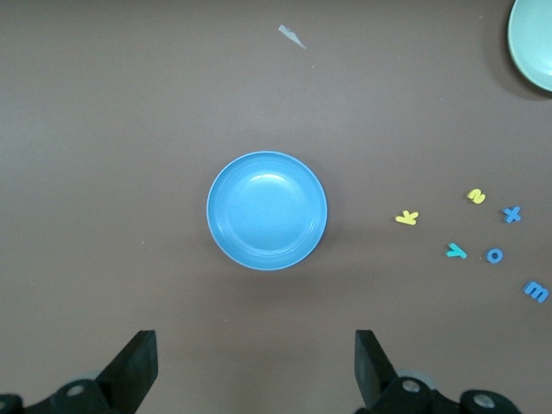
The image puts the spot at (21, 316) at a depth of 625 mm.
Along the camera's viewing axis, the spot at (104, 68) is 562 mm out.
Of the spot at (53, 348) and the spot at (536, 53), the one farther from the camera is the spot at (53, 348).
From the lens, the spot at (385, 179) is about 558 mm away.
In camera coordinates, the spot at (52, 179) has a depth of 590 mm.
